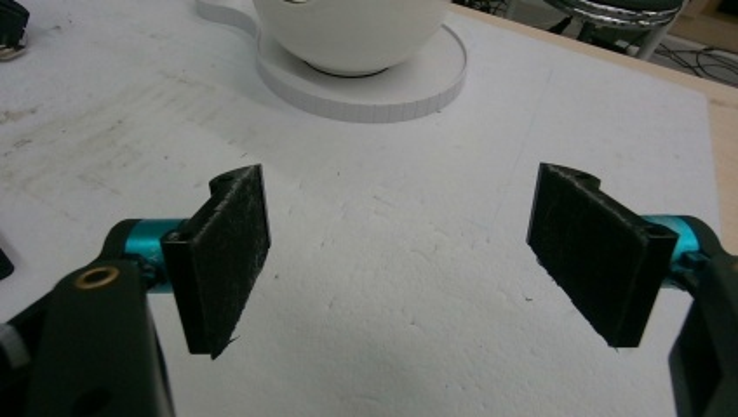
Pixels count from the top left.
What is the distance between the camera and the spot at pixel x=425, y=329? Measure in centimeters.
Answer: About 16.7 centimeters.
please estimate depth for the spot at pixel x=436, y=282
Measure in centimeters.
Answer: Maybe 18.2 centimeters.
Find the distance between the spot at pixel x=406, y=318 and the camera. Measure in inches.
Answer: Looks like 6.7 inches.
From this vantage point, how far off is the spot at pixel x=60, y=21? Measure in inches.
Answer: I'd estimate 12.2 inches.
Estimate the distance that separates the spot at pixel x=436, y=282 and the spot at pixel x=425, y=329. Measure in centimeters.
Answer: My estimate is 2.5 centimeters.
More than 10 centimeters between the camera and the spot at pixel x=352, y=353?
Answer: Yes.
